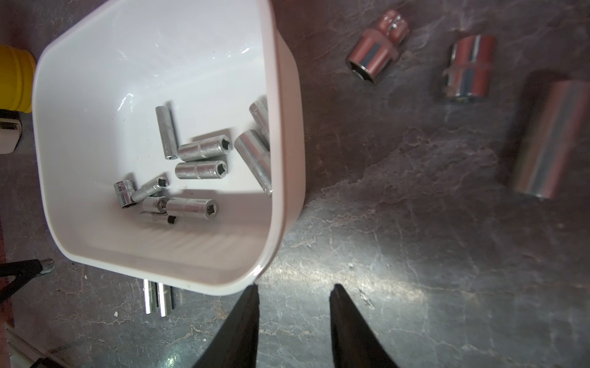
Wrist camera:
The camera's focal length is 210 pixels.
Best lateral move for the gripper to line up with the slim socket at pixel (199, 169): left.
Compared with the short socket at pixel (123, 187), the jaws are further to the right in the image.
